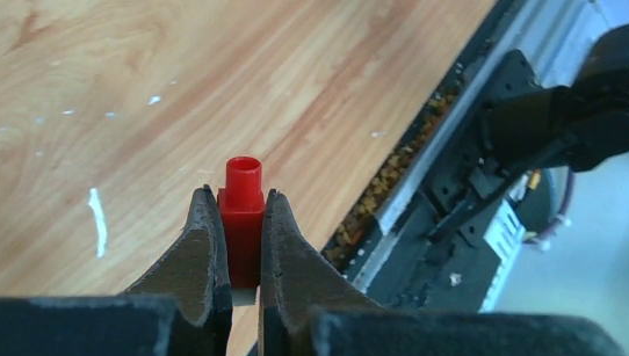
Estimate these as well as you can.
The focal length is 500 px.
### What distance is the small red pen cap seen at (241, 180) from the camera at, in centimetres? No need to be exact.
about 12 centimetres

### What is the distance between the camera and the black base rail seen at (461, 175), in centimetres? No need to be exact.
about 41 centimetres

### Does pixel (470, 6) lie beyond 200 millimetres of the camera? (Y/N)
Y

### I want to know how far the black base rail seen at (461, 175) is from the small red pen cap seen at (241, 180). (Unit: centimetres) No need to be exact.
about 32 centimetres

